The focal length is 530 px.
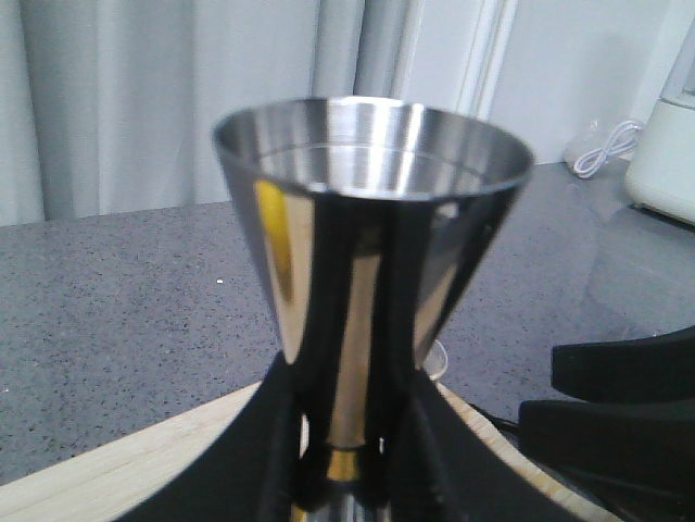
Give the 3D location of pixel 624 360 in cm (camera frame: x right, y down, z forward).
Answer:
(13.0, 5.7, 25.3)

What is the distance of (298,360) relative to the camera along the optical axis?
0.282 feet

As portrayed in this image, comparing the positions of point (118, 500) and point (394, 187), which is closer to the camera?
point (394, 187)

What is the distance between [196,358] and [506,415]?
0.696 feet

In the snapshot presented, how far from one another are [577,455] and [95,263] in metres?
0.394

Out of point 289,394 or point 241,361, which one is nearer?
point 289,394

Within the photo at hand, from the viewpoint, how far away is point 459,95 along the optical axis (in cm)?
78.9

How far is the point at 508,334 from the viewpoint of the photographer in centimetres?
45.3

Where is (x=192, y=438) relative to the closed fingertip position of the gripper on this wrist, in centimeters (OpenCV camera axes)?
(-7.9, 6.9, 16.1)

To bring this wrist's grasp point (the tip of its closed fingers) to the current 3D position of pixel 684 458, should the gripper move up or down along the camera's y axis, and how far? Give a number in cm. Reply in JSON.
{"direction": "down", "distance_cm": 4.2}

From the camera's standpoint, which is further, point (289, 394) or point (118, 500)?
point (118, 500)

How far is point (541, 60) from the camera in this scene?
2.856 feet

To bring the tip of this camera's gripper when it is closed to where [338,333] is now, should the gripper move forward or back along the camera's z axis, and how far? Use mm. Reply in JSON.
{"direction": "back", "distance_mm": 40}

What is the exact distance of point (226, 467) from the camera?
7.1 cm

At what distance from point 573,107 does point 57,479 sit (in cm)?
98.5

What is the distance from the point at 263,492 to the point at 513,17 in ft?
2.686

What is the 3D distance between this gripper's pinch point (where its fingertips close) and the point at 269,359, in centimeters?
26.9

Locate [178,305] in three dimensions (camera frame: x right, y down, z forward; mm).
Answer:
(-132, 51, 417)

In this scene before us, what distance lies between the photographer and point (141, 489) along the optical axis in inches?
9.72

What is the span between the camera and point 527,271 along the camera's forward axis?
0.574 meters

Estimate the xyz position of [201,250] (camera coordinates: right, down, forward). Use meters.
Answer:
(-0.138, 0.011, 0.503)

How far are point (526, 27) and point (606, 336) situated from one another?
1.734 feet

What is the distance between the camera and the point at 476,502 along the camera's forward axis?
0.064m

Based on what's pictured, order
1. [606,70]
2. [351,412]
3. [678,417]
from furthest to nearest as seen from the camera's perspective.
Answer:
[606,70] → [678,417] → [351,412]

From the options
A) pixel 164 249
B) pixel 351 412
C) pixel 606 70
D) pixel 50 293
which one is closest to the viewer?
pixel 351 412

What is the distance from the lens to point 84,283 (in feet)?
1.393

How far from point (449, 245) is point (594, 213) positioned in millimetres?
807
